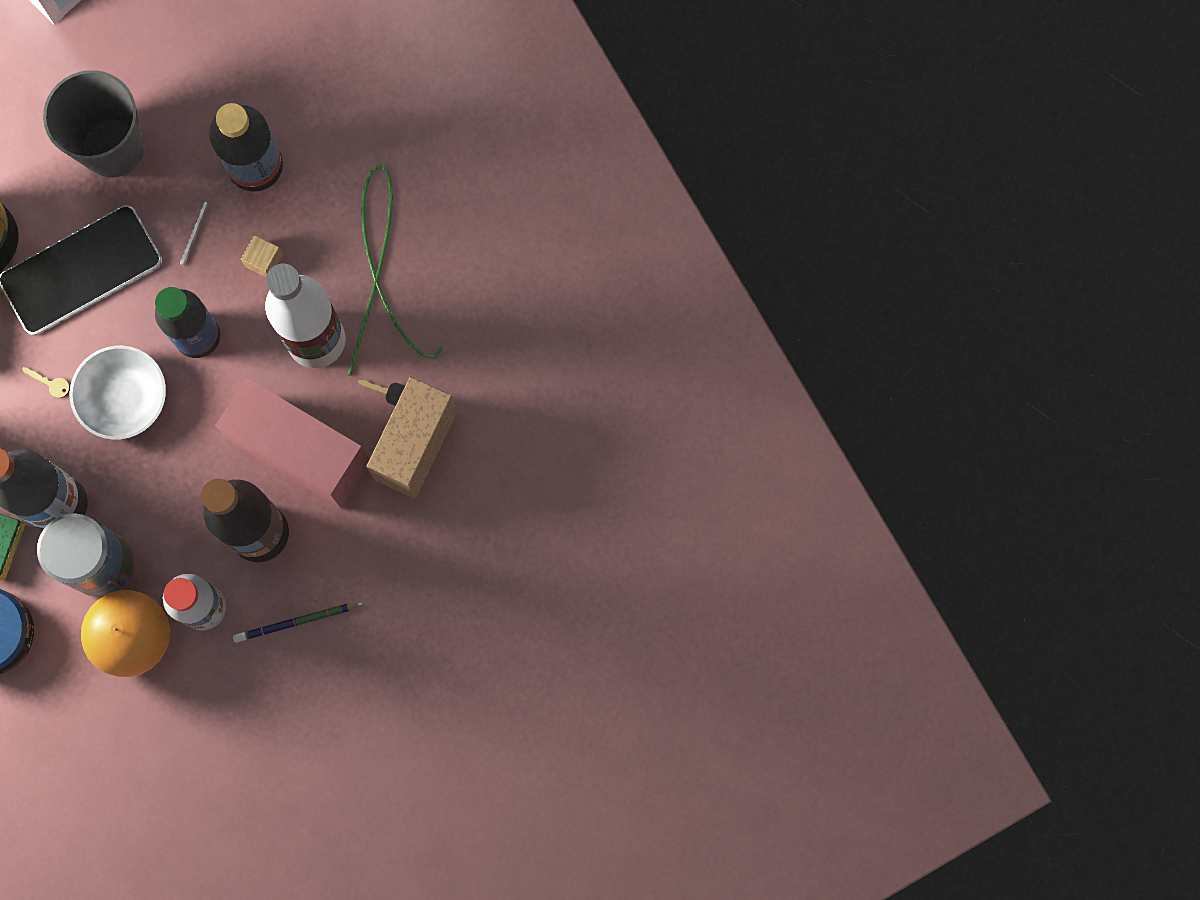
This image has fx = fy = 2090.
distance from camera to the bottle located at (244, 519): 6.3 feet
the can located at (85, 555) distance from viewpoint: 6.4 feet
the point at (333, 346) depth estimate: 6.8 feet
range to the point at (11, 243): 6.9 feet
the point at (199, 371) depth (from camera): 6.9 feet
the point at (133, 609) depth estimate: 6.5 feet
